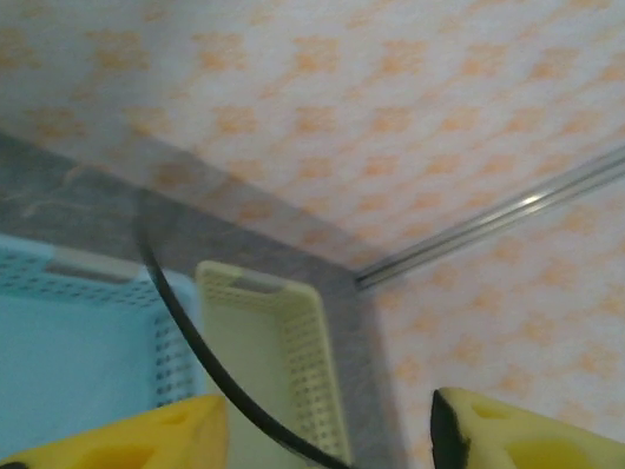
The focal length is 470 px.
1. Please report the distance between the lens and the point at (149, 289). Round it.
0.47 metres.
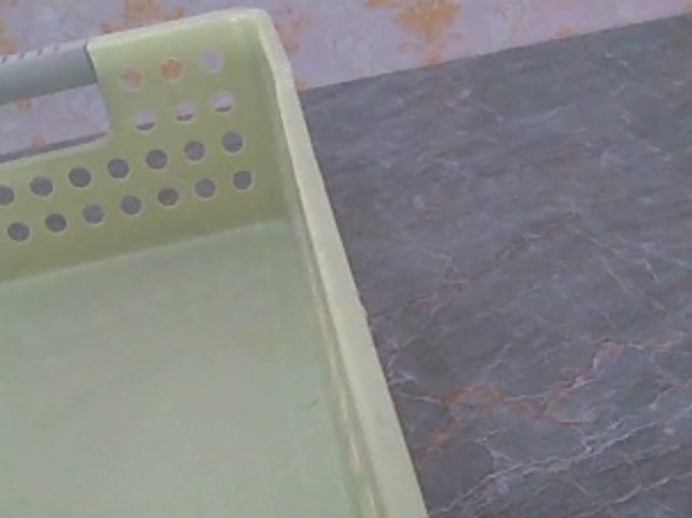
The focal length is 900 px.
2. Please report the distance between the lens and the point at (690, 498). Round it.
0.21 metres.
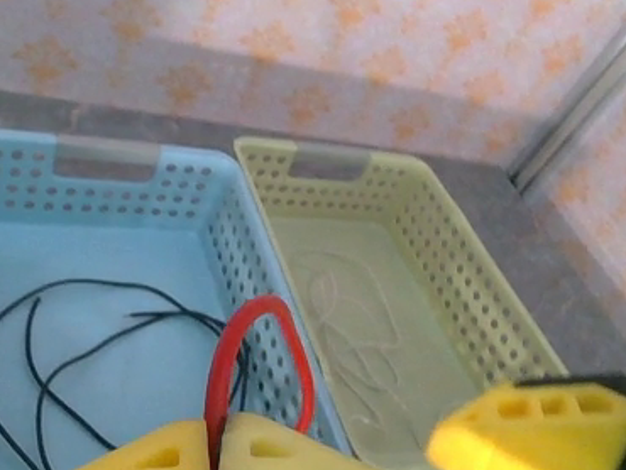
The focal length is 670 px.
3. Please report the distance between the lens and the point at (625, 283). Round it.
0.82 metres.
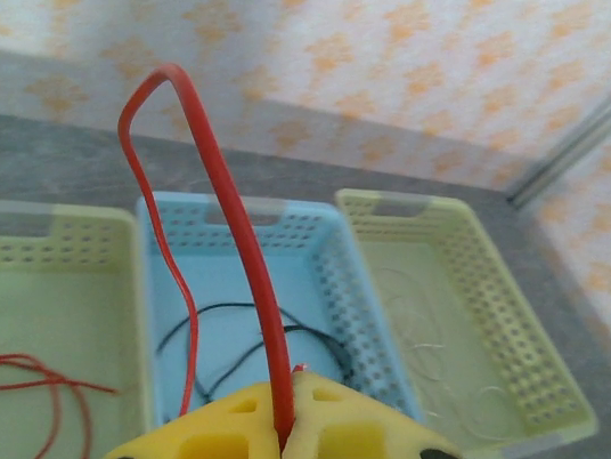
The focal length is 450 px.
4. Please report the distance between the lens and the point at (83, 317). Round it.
0.38 metres.
